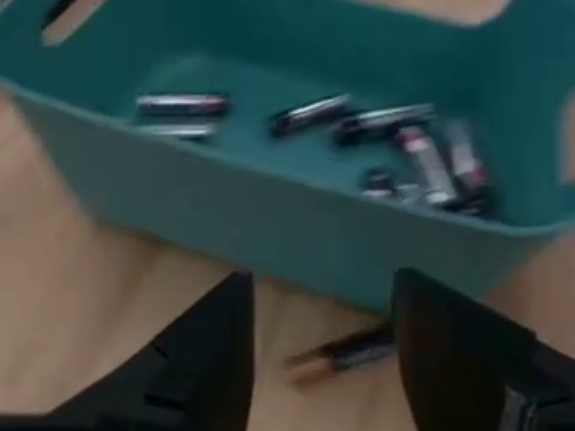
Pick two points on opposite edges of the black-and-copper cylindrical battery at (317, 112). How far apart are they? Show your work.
Real span ≈ 4.0 cm
Opposite edges: (270, 127), (348, 103)
Span in pixels = √((348 − 270)² + (127 − 103)²) = 82 px
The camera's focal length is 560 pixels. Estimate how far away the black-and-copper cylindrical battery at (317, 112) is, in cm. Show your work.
Depth = focal length × real span ÷ span in pixels = 560 × 4.0 ÷ 82 = 27.3 cm
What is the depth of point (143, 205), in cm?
19.8
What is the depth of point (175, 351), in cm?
7.1
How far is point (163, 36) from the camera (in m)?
0.28
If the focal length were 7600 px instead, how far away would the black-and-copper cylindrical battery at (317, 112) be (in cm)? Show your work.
Depth = focal length × real span ÷ span in pixels = 7600 × 4.0 ÷ 82 = 370.7 cm
